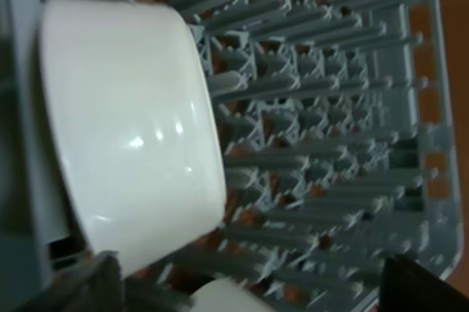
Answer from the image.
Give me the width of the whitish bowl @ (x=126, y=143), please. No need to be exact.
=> Looks like 6 cm.
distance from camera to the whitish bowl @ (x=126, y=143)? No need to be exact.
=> Around 14 cm.
